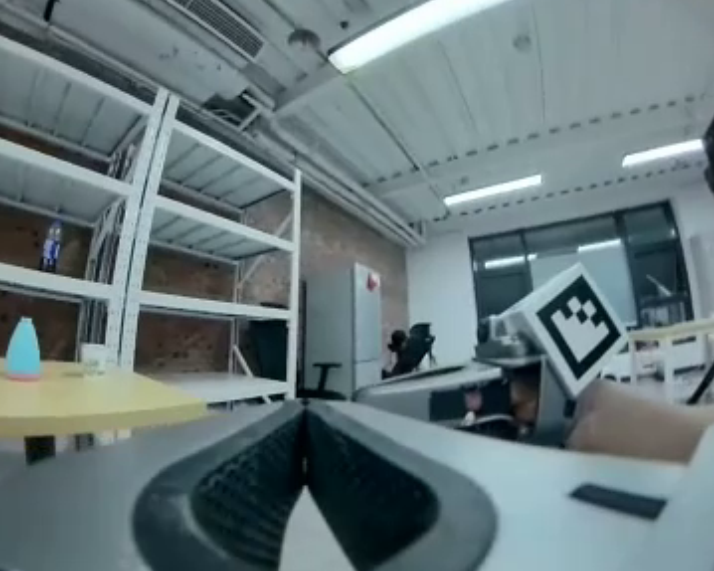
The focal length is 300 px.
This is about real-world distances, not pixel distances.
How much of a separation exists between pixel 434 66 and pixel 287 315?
2210 mm

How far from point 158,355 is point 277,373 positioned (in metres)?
0.85

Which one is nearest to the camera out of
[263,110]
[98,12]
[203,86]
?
[98,12]

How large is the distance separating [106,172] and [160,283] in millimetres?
773

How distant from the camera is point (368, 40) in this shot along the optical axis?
1.42 meters

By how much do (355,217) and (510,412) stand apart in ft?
13.15

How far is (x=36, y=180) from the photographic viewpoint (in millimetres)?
773

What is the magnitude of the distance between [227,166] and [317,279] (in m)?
1.44

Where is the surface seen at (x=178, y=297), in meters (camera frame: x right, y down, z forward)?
(-0.752, 0.064, 1.135)

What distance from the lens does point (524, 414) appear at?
181 mm

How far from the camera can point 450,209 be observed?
4.85 m

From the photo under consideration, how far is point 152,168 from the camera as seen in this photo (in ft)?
3.42

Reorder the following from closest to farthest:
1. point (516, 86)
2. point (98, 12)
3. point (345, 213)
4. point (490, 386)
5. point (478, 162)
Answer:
point (490, 386), point (98, 12), point (516, 86), point (478, 162), point (345, 213)

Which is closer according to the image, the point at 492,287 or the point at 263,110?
the point at 263,110

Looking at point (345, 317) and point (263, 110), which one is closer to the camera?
point (263, 110)

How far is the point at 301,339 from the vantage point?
8.994 feet

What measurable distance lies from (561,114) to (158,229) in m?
3.75

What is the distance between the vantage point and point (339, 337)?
2573mm

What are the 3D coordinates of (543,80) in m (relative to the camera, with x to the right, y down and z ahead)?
(1.728, -1.743, 2.149)

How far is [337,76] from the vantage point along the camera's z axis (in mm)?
1925

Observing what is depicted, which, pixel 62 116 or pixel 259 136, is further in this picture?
pixel 259 136

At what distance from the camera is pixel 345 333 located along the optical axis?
2.56 m

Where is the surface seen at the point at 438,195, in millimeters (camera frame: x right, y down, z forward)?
(1233, -1306, 4328)
